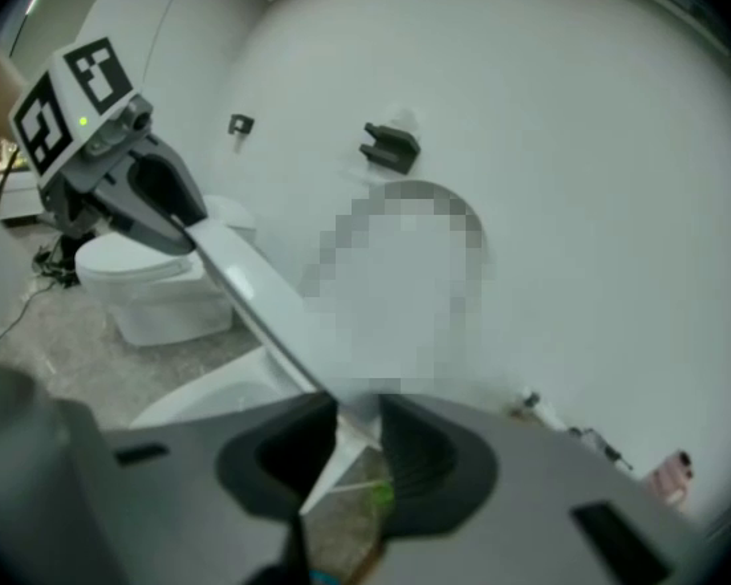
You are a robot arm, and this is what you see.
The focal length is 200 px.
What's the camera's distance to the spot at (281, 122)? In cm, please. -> Roughly 80.9 centimetres.
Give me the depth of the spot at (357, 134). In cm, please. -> Around 63.1 centimetres.
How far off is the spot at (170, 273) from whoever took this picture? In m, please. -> The spot at (170, 273) sits about 0.562 metres away.
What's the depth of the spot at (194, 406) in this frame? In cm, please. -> 29.6 centimetres or so.
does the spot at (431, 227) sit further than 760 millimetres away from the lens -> no
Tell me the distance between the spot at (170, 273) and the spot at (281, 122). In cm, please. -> That's roughly 90.9 centimetres.
